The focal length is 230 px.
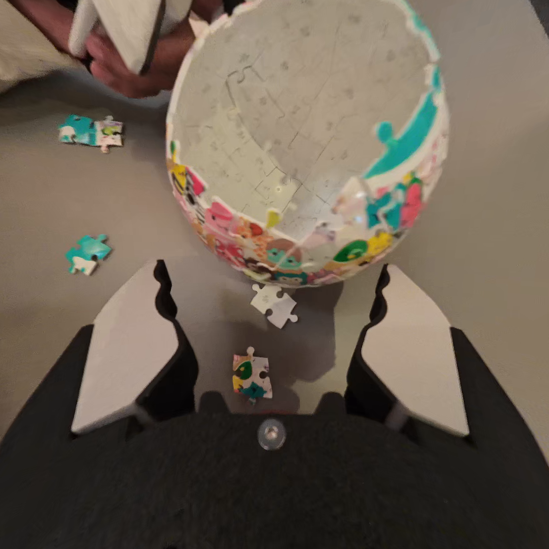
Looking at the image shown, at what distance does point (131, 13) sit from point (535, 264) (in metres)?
0.280

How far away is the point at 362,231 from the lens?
78 mm

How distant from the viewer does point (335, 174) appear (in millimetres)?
104

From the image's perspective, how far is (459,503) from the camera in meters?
0.040

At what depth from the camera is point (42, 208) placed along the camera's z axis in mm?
204

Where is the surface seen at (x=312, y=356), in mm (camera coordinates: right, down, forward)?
(28, 61, 173)

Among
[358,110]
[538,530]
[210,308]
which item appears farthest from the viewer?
[210,308]

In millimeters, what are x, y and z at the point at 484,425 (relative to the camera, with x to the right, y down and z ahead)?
(50, 36, 54)

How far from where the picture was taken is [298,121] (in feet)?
0.334

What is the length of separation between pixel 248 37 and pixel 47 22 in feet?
0.606

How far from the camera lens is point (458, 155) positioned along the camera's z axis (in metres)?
0.198

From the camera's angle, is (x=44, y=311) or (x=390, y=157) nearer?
(x=390, y=157)

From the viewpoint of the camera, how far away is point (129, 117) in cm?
21.9

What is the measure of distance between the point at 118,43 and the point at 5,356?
9.32 inches

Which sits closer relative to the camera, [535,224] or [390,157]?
[390,157]

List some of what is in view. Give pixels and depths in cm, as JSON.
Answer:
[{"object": "ball", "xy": [303, 142], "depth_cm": 10.5}]

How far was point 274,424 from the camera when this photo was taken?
0.168 ft

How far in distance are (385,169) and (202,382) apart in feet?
0.576
